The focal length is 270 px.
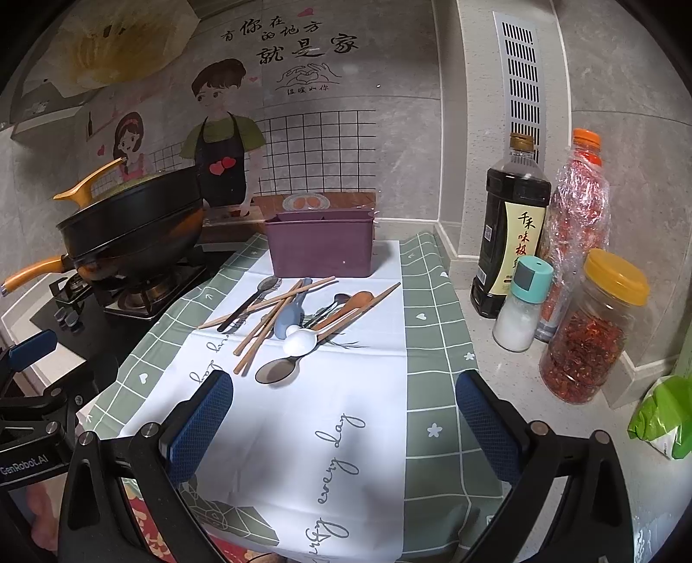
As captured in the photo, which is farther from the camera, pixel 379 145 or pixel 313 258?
pixel 379 145

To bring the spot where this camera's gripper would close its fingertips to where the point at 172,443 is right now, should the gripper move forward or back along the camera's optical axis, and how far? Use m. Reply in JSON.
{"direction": "back", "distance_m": 0.071}

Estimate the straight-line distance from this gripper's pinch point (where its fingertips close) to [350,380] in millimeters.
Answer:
159

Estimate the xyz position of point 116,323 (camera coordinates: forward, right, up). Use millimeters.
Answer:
(370, -438, -56)

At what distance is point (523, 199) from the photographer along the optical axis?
0.263 m

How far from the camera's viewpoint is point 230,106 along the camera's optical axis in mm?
494

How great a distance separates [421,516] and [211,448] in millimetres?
197

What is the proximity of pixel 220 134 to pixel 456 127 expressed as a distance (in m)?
0.550

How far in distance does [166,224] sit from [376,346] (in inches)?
14.35

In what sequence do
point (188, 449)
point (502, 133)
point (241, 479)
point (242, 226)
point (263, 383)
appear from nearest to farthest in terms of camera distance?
point (188, 449)
point (241, 479)
point (263, 383)
point (502, 133)
point (242, 226)

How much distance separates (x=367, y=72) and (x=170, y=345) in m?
0.635

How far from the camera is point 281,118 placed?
1.655 ft

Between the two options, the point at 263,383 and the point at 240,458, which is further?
the point at 263,383

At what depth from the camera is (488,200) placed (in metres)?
0.310

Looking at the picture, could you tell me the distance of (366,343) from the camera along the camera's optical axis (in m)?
0.332

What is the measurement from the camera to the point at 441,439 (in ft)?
0.668

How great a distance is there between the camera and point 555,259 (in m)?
0.248

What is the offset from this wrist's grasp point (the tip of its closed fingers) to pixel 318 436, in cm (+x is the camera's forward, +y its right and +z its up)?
(9.2, -2.6, -9.5)

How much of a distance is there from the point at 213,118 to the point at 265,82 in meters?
0.166

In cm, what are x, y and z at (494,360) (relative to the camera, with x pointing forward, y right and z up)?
(29.1, 19.0, -8.4)

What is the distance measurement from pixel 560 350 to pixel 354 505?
26.8 cm

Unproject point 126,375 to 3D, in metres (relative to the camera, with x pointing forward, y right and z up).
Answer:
(0.256, -0.293, -0.109)

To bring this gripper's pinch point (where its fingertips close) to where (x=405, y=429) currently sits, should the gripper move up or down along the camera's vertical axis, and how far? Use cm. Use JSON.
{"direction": "down", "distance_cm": 8.9}

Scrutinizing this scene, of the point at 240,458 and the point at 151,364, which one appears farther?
the point at 151,364

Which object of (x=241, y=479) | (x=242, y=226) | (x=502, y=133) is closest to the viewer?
(x=241, y=479)

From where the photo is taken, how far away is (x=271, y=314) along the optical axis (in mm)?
386

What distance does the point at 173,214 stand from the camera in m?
0.346
